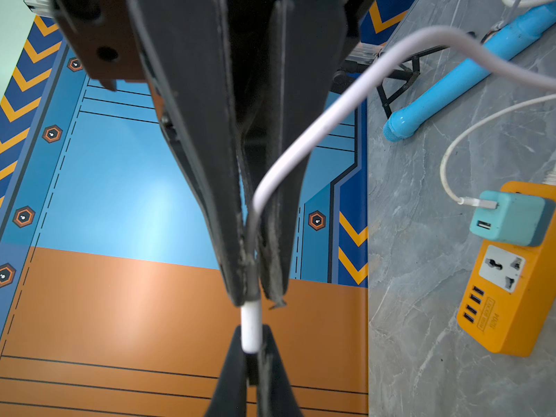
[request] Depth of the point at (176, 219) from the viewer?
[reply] 52.8 centimeters
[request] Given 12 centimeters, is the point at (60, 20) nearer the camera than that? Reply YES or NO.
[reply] YES
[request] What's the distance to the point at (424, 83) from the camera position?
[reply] 43.9 centimeters
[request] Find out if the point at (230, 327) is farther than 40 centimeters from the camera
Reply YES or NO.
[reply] YES
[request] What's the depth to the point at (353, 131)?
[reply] 66.7 centimeters
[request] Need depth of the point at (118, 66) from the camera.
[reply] 8.0 centimeters
